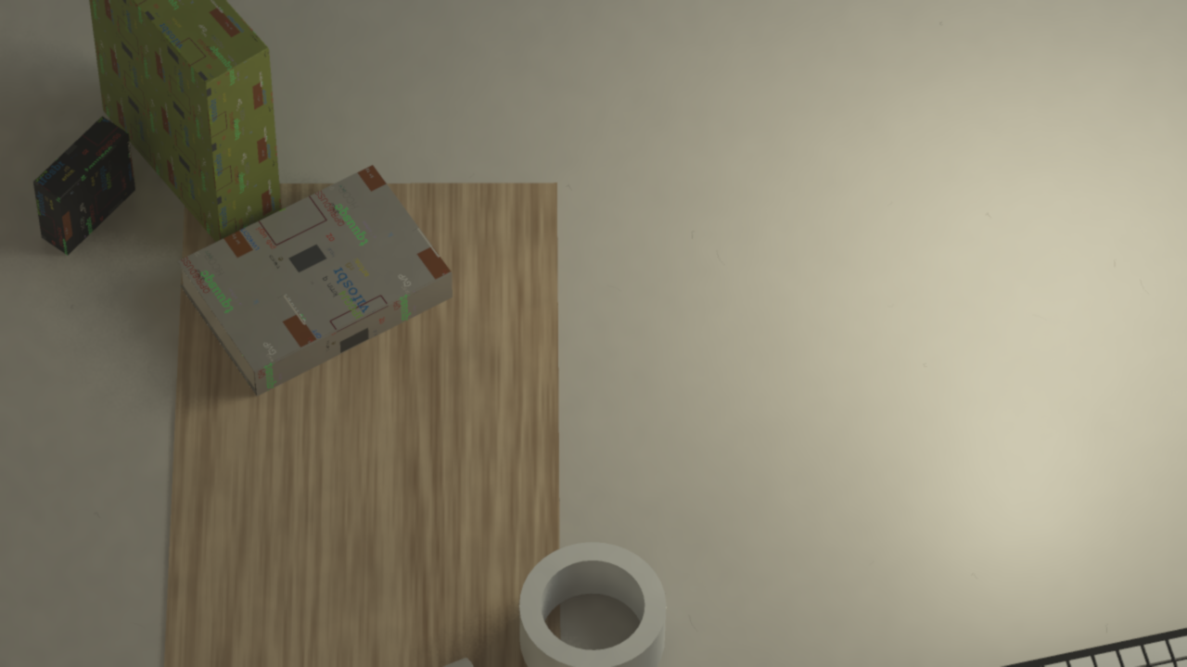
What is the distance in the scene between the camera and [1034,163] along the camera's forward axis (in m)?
3.876

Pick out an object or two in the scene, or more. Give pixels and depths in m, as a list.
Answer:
- box (193,103): 3.691 m

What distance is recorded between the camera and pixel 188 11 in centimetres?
367.9

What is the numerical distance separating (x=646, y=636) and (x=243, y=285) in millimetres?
440

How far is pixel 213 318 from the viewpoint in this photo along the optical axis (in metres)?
3.763

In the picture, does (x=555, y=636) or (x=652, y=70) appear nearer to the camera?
(x=555, y=636)

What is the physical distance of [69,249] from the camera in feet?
12.515

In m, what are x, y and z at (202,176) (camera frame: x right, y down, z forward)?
(-0.299, -0.120, 3.765)

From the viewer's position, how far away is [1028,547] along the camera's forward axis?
368.1 centimetres

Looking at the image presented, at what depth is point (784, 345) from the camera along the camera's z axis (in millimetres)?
3779

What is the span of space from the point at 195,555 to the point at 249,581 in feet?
0.155

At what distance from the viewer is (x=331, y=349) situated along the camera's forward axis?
147.90 inches

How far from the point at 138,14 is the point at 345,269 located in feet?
0.840

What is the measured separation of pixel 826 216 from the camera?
3846 millimetres

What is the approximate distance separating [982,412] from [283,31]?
652 millimetres

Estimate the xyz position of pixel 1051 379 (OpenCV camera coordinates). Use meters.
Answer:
(0.350, 0.035, 3.764)

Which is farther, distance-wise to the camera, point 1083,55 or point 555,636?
point 1083,55
